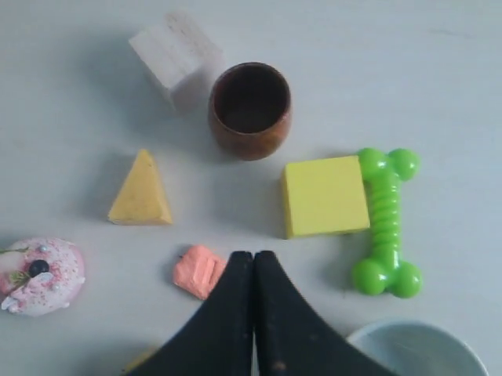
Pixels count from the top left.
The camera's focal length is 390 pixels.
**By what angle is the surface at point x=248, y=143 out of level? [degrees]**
83°

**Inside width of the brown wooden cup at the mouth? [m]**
0.059 m

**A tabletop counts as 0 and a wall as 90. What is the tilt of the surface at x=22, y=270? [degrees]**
13°

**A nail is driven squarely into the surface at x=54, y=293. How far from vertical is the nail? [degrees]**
62°

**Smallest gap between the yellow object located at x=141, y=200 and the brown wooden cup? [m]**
0.064 m

